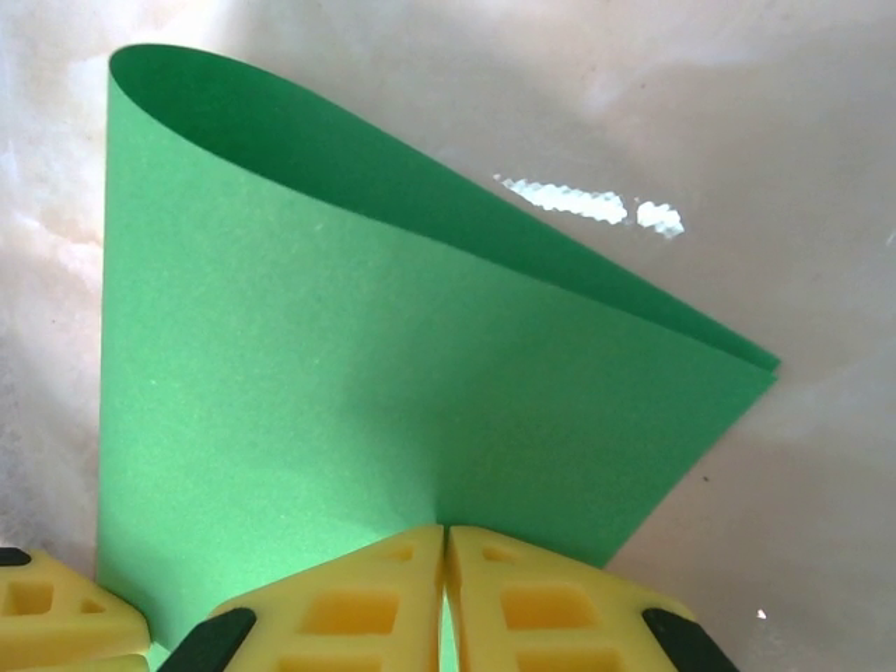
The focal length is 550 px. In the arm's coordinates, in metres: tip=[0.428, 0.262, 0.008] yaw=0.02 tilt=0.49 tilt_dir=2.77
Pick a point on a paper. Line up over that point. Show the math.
Paper: pixel (352, 380)
Where the gripper would land: (452, 549)
Gap right in the picture ≈ -0.013 m
Gap up in the picture ≈ 0.030 m
Picture right, in the arm's axes = (cos(yaw), sin(yaw)) = (cos(0.02), sin(0.02)) = (1.000, 0.020)
Picture up, in the arm's axes = (-sin(yaw), cos(yaw)) = (-0.020, 1.000)
Move = gap right × picture right + gap up × picture up = -0.013 × (1.000, 0.020) + 0.030 × (-0.020, 1.000) = (-0.014, 0.030) m
Goal = tip + move = (0.428, 0.262) + (-0.014, 0.030) = (0.414, 0.292) m
Length of the move = √((-0.014)² + 0.030²) = 0.033 m
Lined up before the move (within 0.02 m)? 0.033 ≥ 0.02, so no
